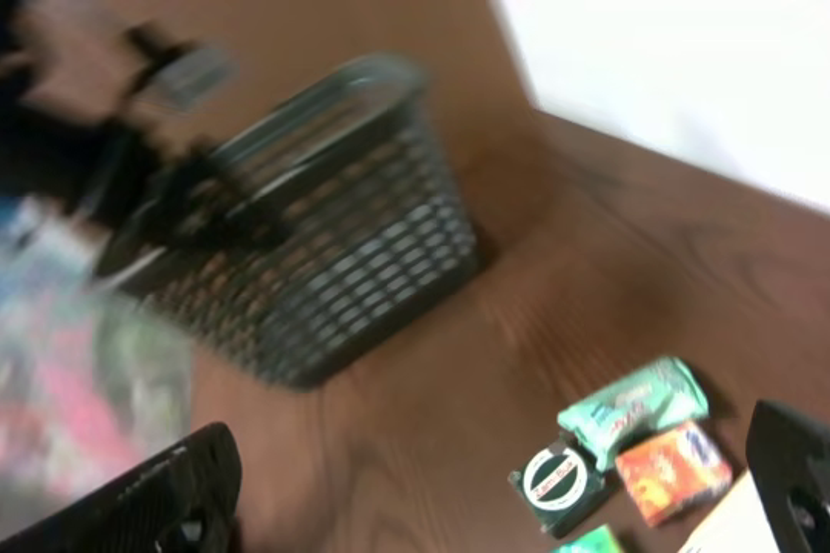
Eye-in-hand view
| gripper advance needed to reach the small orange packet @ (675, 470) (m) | 0.212 |
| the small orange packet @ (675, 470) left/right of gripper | right |
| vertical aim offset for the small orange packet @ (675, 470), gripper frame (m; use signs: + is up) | -0.223 |
